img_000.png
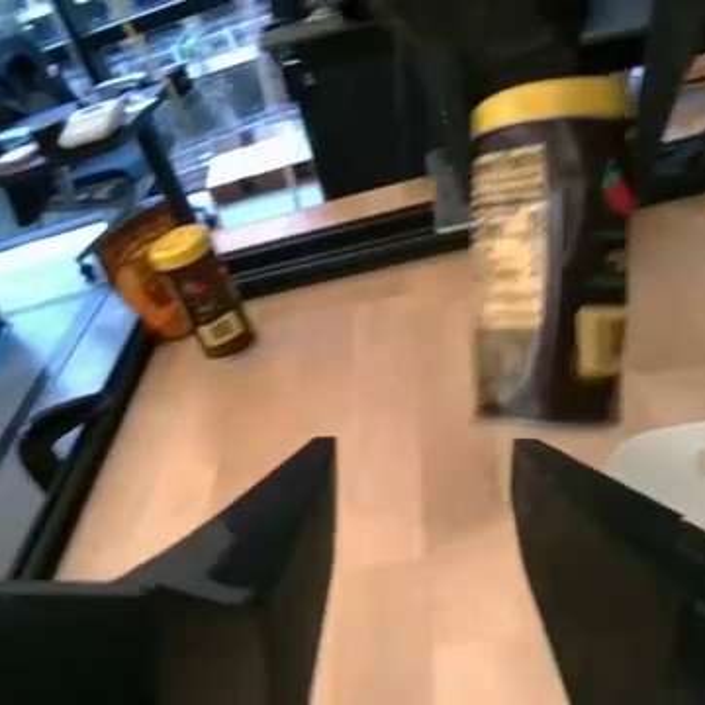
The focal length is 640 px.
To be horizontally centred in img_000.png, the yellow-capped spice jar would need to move right.
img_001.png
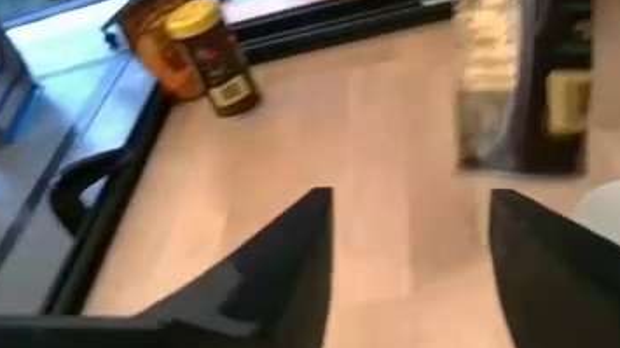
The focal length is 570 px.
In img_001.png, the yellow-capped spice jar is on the left.
